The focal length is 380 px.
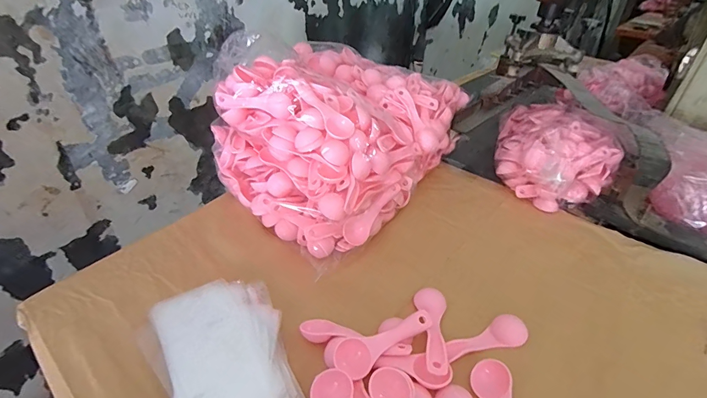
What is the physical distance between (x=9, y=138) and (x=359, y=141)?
2.492 ft

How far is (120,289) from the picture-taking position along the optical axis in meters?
0.441

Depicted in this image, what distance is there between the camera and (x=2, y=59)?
716mm

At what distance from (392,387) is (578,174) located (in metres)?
0.454

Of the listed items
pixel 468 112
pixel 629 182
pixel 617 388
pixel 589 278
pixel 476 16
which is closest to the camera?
pixel 617 388

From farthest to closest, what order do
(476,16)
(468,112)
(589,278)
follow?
(476,16)
(468,112)
(589,278)

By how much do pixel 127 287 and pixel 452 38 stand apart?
1.816m

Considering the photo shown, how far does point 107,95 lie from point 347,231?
72.0 centimetres

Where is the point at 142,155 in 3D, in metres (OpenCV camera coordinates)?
(-0.542, -0.112, 0.976)

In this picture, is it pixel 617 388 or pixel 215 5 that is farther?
pixel 215 5

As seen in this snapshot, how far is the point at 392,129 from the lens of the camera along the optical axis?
53.6 centimetres

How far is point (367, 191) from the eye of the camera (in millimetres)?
484

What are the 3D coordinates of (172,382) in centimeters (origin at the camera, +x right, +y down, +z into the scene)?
(-16.0, 16.2, 33.6)

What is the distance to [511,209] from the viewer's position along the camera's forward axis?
0.588 metres

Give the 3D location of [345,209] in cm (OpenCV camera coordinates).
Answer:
(-0.9, 1.3, 44.8)

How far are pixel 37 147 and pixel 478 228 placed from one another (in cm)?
90.2

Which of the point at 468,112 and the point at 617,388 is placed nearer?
the point at 617,388

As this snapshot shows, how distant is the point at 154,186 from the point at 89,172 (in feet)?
0.491

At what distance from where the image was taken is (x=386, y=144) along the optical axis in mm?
496

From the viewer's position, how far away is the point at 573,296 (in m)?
0.445

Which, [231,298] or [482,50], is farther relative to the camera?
[482,50]

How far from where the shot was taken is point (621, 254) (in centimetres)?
51.6

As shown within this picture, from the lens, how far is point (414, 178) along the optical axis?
597 mm
